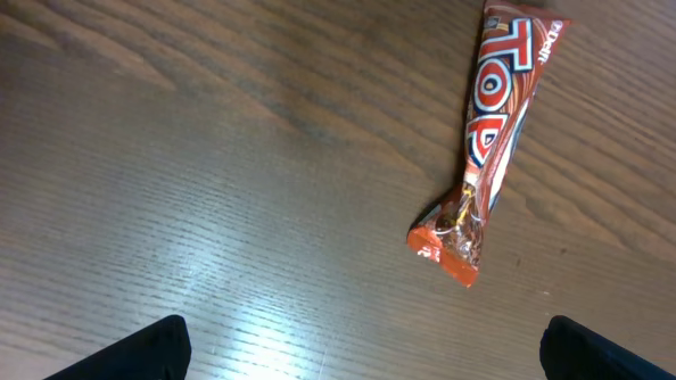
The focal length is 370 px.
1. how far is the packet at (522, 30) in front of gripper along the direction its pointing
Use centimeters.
~16.7 cm.
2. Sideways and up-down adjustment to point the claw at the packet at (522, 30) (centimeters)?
Right 9.2 cm, up 7.0 cm.
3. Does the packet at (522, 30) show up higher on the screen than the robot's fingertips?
Yes.
